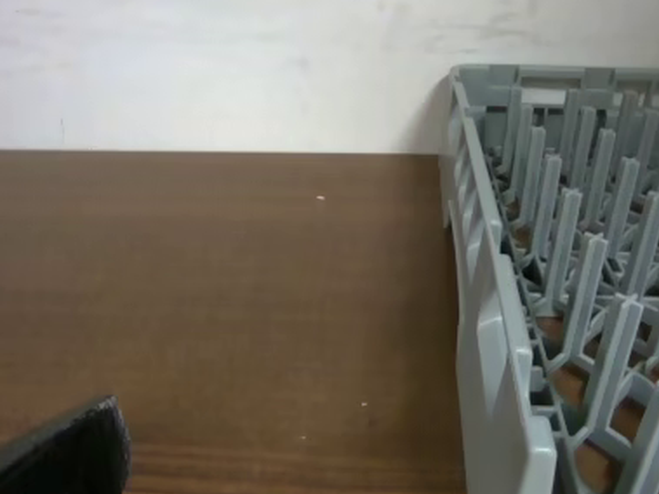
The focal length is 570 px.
How much more depth does point [26, 129] have than point [619, 414]? A rough figure will do. Write numbers in words.
thirty-five centimetres
the camera and point [564, 380] less than 10 centimetres apart? Reply YES or NO.
NO
Is it point [282, 270] or point [232, 108] that's closer to the camera?
point [282, 270]
Depth-wise, which is further back, point [395, 267] or point [590, 28]?
point [590, 28]
Calculate the distance from point [26, 129] to point [282, 270]. A rough figure will do. Write numbers in words.
thirty-nine centimetres
